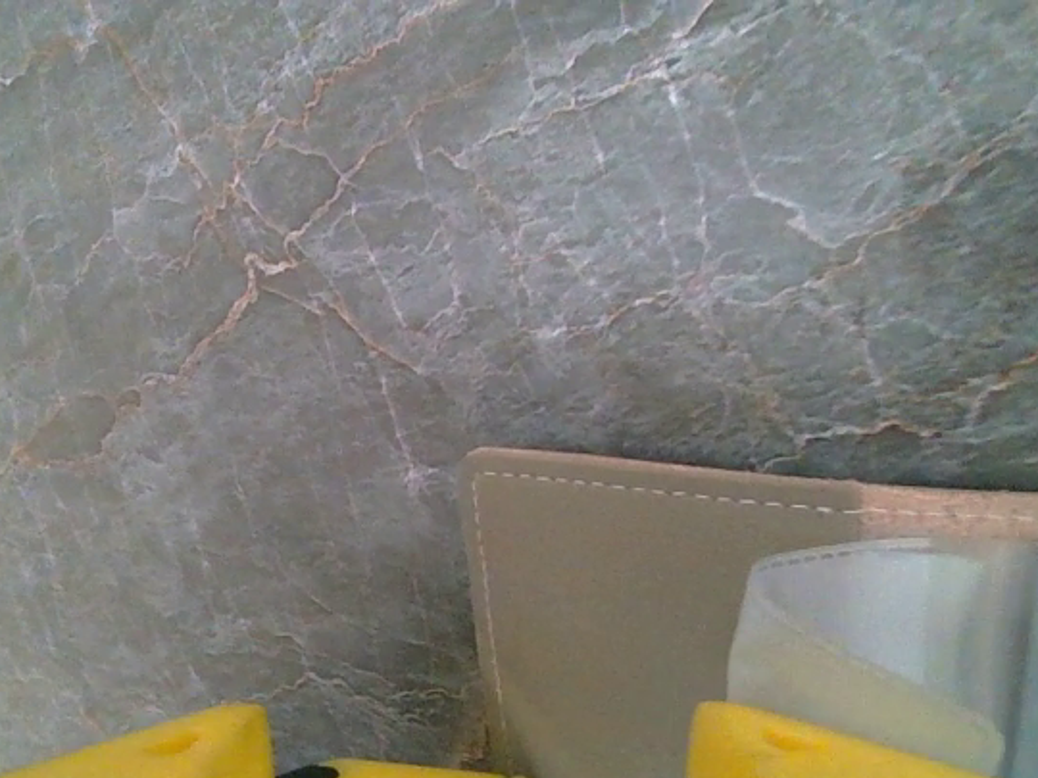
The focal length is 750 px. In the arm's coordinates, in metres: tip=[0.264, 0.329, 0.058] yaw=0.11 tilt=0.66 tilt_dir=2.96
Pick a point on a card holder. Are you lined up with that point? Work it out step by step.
Card holder: at (621, 613)
Going straight down, the gripper lands at: (607, 625)
Error right in the picture ≈ 0.002 m
Error up in the picture ≈ 0.003 m
Picture right, in the arm's axes = (cos(yaw), sin(yaw)) = (cos(0.11), sin(0.11)) = (0.994, 0.110)
Picture up, in the arm's axes = (-sin(yaw), cos(yaw)) = (-0.110, 0.994)
Move = error right · picture right + error up · picture up = 0.002 · (0.994, 0.110) + 0.003 · (-0.110, 0.994) = (0.002, 0.003) m
Goal = tip + move = (0.264, 0.329) + (0.002, 0.003) = (0.266, 0.332) m
Distance to move = √(0.002² + 0.003²) = 0.004 m
Lined up (within 0.02 m)? 0.004 < 0.02, so yes
